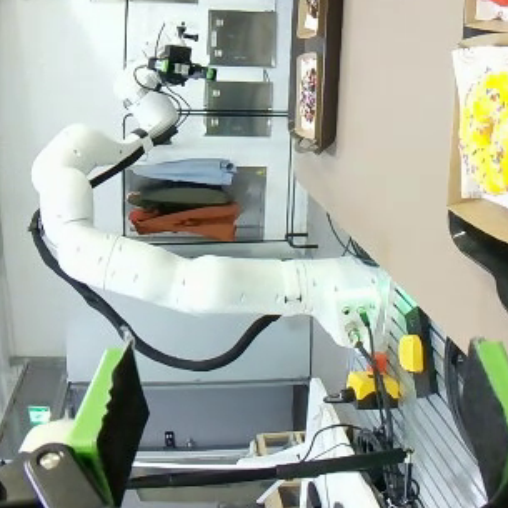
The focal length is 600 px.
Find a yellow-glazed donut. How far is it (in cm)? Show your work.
Pixel: (498, 112)
Endpoints: (498, 72), (498, 194)
Apparent span = 194 - 72 = 122 px
True span: about 9.1 cm
Distance from the camera = focal length * true span / apparent span = 600 * 9.1 / 122 = 44.8 cm
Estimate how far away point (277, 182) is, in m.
4.579
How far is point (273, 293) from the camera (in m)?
1.141
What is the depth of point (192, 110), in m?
4.354
